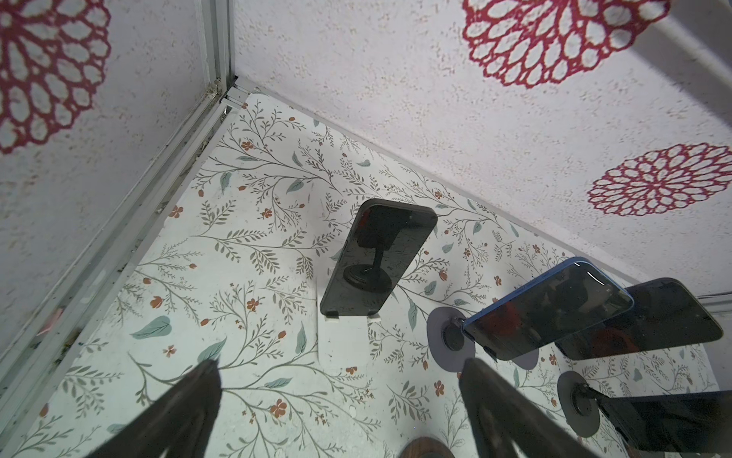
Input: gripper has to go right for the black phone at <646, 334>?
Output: Yes.
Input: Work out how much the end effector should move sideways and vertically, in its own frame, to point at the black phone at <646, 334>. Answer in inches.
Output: Right: 13.6 in, down: 5.9 in.
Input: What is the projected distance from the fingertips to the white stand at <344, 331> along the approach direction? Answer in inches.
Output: 6.3 in.
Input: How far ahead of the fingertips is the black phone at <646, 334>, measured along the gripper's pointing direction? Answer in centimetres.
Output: 14.9 cm.
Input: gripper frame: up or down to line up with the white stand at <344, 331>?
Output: Down.
